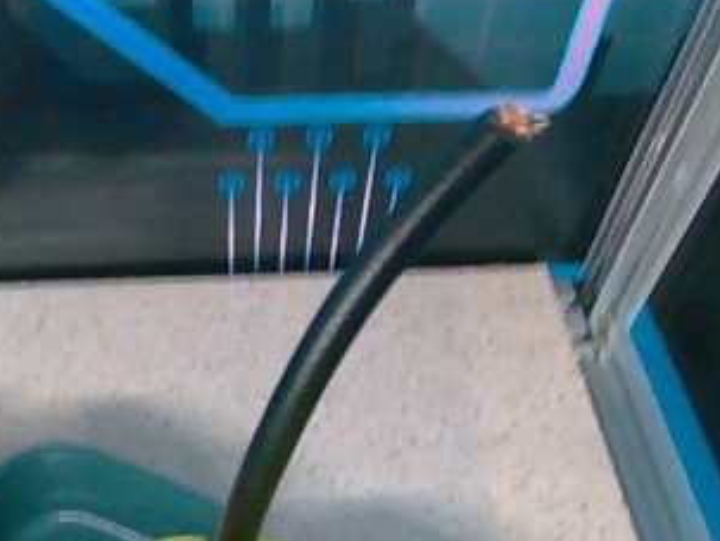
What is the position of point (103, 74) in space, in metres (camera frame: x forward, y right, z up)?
(0.525, -0.149, 0.114)

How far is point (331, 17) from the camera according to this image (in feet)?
1.709

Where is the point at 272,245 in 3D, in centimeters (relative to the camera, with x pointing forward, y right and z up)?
(65.9, -6.3, 1.8)

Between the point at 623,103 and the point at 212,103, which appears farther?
the point at 623,103

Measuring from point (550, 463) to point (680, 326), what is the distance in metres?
0.139

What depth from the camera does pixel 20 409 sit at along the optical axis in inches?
22.79

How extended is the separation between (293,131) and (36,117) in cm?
15.8

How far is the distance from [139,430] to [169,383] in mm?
40

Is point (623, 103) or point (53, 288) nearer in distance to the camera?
point (623, 103)

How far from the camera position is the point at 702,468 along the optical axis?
625 millimetres

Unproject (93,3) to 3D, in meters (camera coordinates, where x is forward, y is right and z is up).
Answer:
(0.488, -0.145, 0.146)

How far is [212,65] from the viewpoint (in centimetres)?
53.3

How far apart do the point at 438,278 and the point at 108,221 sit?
0.786ft

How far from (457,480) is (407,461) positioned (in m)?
0.032

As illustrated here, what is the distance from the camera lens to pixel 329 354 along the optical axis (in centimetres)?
7.4

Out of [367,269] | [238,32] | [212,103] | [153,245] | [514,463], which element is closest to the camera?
[367,269]

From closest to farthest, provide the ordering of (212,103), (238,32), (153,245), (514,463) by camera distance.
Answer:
(238,32)
(212,103)
(514,463)
(153,245)

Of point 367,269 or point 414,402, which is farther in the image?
point 414,402

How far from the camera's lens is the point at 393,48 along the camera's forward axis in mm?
544

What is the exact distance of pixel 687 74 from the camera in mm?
571

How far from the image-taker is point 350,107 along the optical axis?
573 mm

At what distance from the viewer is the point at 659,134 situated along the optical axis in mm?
607

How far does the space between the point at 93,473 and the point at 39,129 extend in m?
0.210
